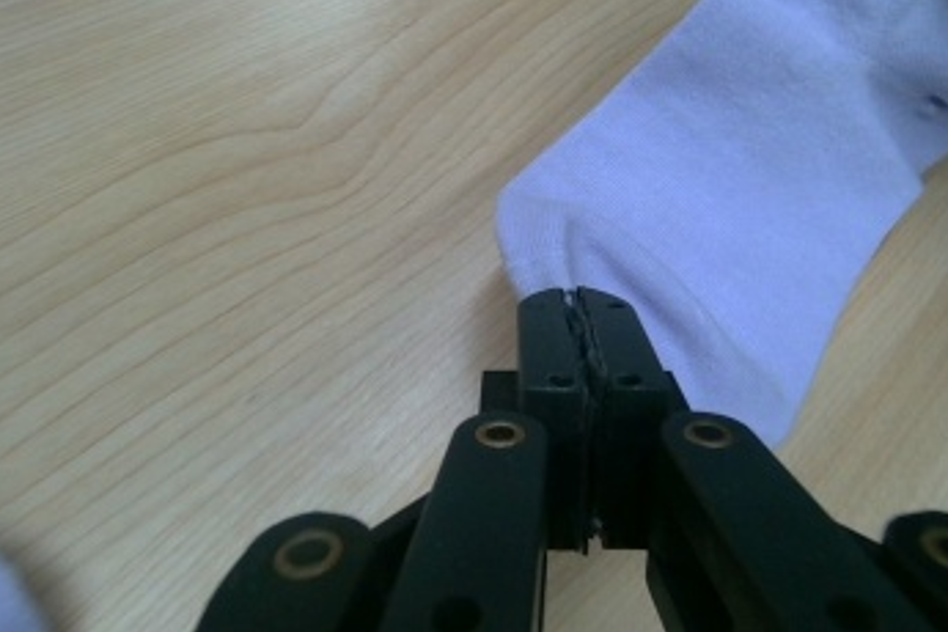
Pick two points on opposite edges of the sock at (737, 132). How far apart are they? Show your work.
True size ≈ 8.7 cm
Opposite edges: (640, 64), (883, 235)
Apparent size = √((883 − 640)² + (235 − 64)²) = 297 px
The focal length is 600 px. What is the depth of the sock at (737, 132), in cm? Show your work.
Depth = focal length × true size ÷ apparent size = 600 × 8.7 ÷ 297 = 17.6 cm
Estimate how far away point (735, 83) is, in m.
0.162
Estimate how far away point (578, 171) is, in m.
0.150
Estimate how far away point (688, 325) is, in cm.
12.8
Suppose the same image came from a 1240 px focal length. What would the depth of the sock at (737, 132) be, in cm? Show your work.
Depth = focal length × true size ÷ apparent size = 1240 × 8.7 ÷ 297 = 36.3 cm
